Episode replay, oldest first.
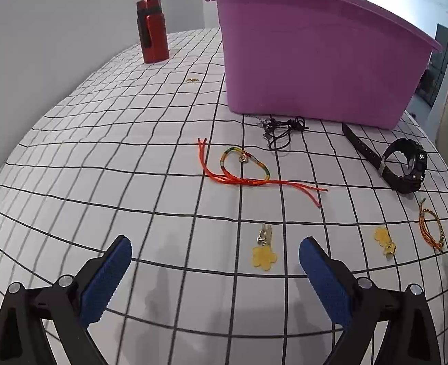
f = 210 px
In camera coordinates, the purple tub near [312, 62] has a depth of 20 cm.
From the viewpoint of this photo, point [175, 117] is 28 cm away.
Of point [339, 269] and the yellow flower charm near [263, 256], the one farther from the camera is the yellow flower charm near [263, 256].
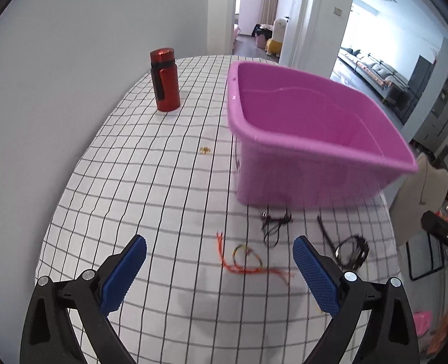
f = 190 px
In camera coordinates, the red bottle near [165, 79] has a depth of 42 cm.
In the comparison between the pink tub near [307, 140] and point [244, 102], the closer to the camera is the pink tub near [307, 140].
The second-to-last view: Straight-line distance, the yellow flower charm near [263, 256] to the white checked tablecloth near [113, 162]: 19 cm.
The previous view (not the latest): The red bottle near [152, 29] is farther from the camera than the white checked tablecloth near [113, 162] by 18 cm.
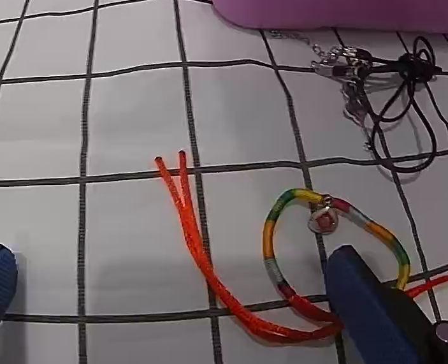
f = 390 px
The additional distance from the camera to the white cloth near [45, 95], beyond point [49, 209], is 2 cm.
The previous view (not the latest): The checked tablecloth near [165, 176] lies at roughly 37 cm from the camera.
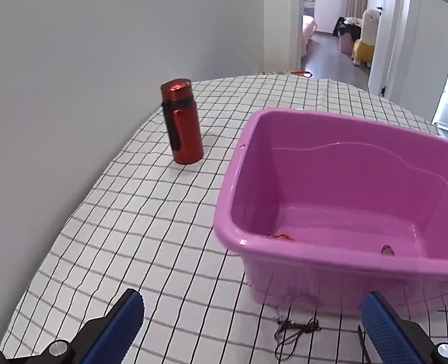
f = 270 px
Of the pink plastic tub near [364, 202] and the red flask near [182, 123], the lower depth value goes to the pink plastic tub.
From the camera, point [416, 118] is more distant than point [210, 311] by 38 cm.
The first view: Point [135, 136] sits 26 cm from the camera.
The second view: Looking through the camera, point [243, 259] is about 28 cm away.
